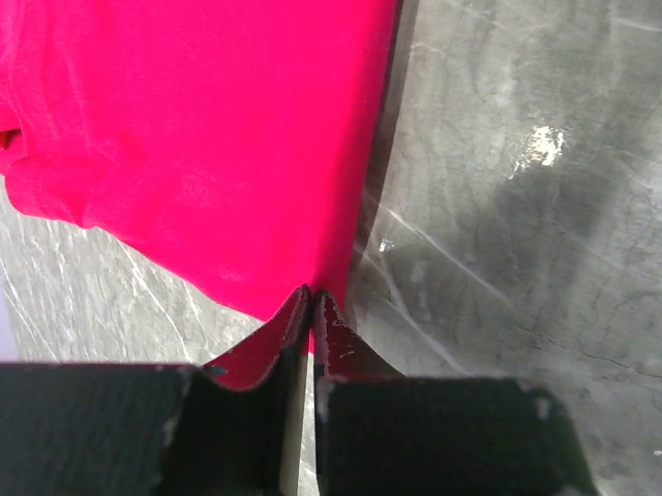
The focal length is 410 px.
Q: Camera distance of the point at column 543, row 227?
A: About 4.3 inches from the camera.
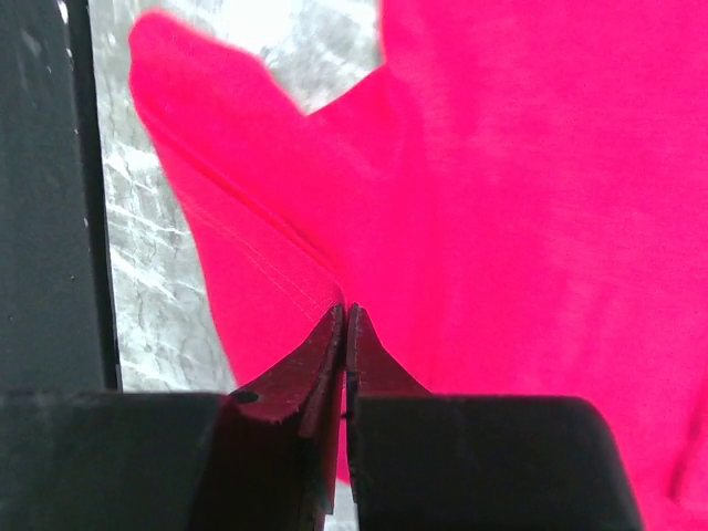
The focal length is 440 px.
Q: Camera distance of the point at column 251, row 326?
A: About 7.7 inches from the camera.
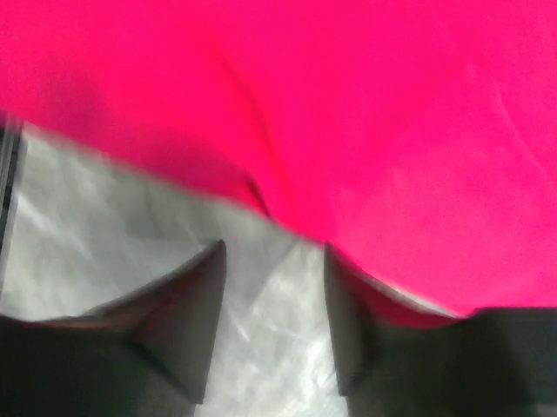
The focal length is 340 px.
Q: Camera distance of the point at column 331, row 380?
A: About 10.0 inches from the camera.
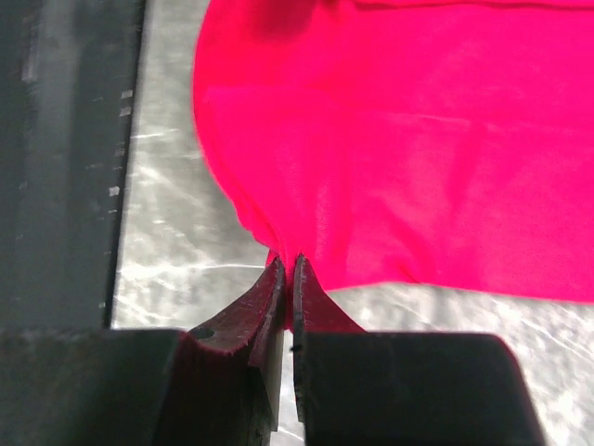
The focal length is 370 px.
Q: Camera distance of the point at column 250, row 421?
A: About 2.6 inches from the camera.
